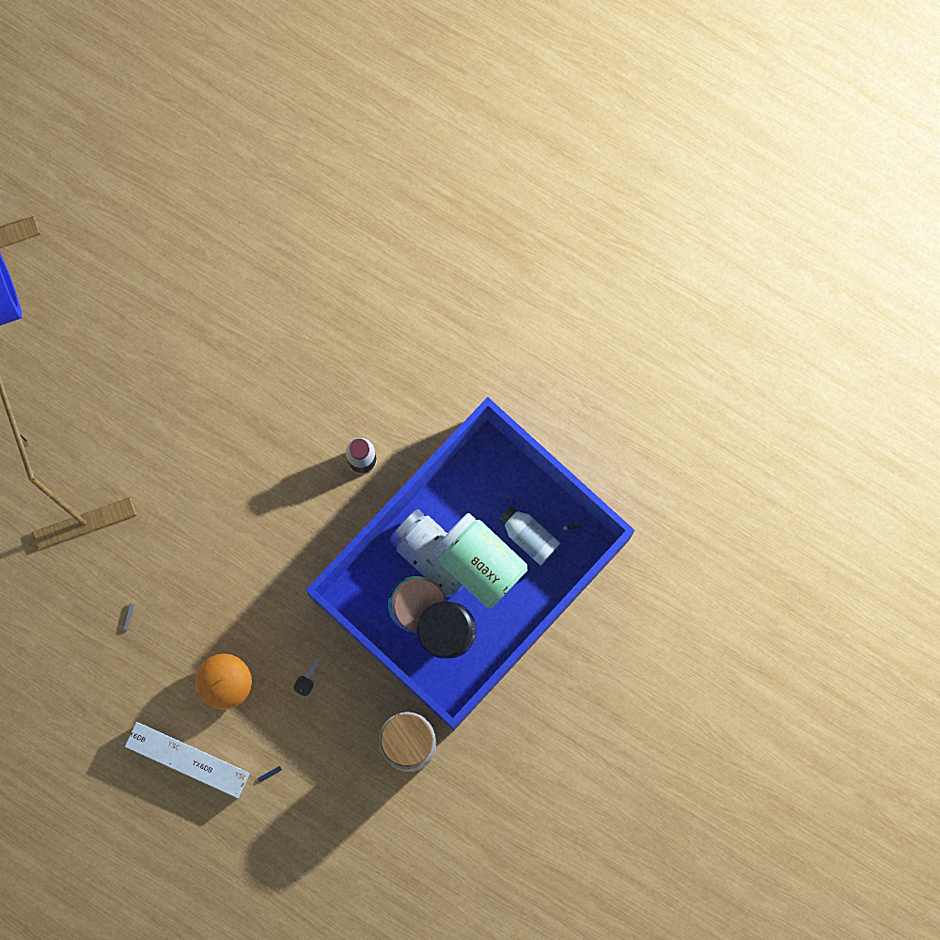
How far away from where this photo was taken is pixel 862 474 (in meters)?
3.55

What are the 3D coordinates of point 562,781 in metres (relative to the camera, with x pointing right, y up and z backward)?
(0.141, -0.474, -3.472)

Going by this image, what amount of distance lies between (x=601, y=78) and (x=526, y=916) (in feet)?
4.34

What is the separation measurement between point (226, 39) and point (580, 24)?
0.57 metres

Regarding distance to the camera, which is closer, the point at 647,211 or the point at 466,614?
the point at 466,614

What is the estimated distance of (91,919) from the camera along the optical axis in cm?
343.7

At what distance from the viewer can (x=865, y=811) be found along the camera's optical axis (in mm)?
3467

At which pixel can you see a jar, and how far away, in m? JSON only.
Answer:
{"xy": [420, 547], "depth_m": 3.455}

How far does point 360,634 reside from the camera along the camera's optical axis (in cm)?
338.7

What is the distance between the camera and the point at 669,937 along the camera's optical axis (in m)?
3.44

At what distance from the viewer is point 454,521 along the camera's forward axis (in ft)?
11.59

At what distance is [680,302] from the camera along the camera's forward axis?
3.59 meters

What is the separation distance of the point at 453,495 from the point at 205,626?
1.417 feet

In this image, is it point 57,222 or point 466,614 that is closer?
point 466,614

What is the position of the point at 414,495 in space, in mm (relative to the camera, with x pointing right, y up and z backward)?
(-86, -40, -3525)

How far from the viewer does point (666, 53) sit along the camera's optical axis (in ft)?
12.01

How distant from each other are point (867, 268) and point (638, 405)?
1.395ft
